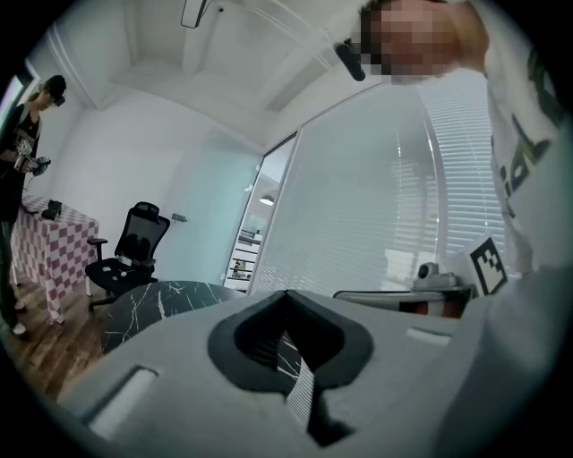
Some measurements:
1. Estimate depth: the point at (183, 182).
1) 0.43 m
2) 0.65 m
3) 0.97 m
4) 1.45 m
4
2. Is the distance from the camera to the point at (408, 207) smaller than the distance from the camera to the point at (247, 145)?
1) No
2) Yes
2
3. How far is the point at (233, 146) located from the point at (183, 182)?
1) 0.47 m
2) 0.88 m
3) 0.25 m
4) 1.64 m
2
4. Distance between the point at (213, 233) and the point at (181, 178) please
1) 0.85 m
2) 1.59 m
1
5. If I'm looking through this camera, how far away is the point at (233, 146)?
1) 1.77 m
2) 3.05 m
1
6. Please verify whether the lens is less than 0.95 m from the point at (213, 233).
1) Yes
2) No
2
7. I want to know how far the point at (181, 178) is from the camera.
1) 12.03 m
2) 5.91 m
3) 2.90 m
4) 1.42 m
4
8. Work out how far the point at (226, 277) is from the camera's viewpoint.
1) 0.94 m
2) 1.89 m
2
